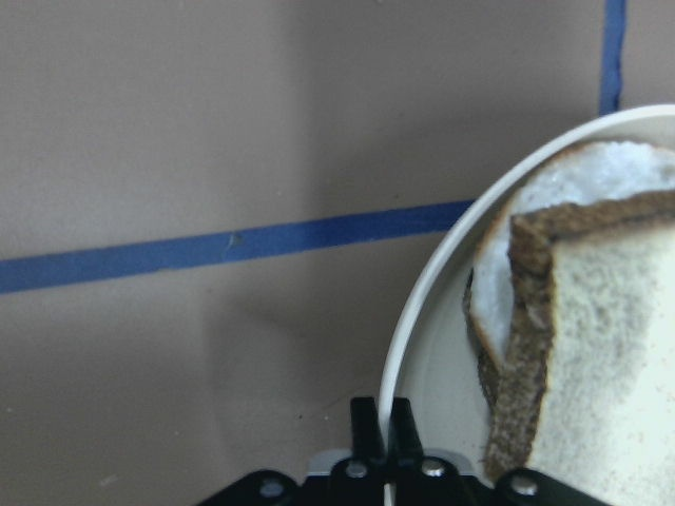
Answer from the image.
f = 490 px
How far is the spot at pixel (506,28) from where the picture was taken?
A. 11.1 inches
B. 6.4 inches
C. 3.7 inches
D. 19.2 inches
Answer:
B.
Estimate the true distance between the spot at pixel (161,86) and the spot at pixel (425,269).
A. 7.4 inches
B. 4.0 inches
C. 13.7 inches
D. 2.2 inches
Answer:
B.
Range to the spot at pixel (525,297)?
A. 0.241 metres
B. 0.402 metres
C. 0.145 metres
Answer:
C.
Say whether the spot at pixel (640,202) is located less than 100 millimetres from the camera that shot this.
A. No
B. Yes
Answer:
A.
